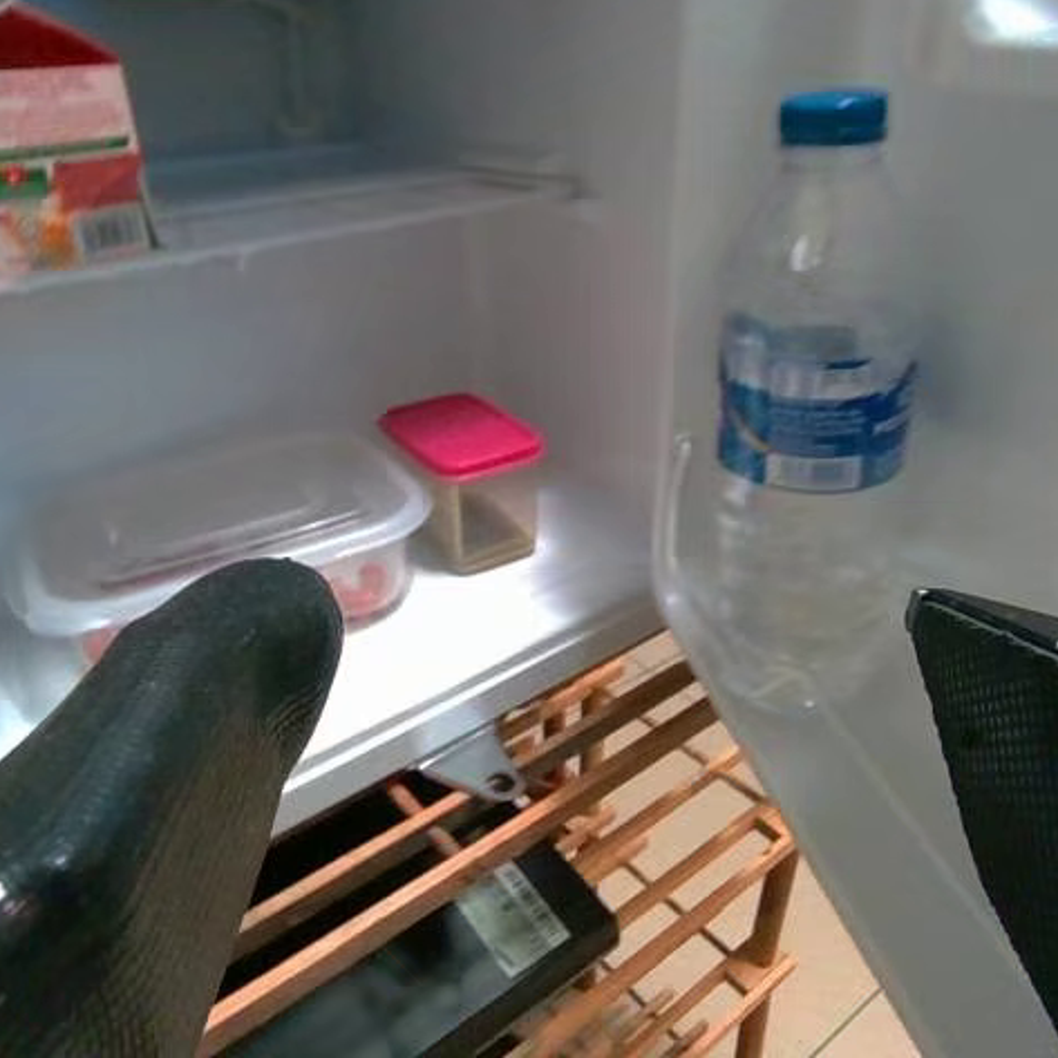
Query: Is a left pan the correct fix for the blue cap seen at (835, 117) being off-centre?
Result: No.
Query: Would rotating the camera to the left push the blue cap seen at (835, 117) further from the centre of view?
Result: Yes.
